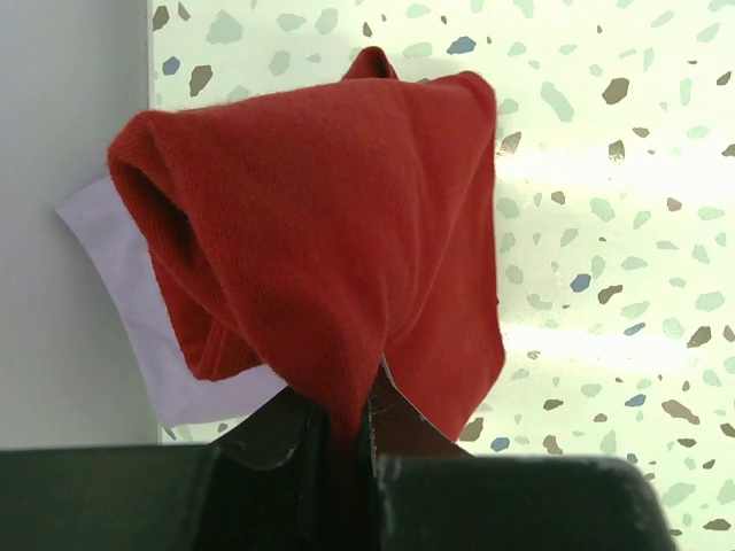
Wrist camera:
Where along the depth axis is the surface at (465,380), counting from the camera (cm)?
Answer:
30.7
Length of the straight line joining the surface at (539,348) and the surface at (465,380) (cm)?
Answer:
7.6
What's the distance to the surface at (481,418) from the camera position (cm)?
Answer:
36.2
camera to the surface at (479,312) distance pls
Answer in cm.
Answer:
32.1
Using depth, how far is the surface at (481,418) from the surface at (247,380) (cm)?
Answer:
19.2
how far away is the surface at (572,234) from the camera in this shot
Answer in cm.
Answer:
32.5
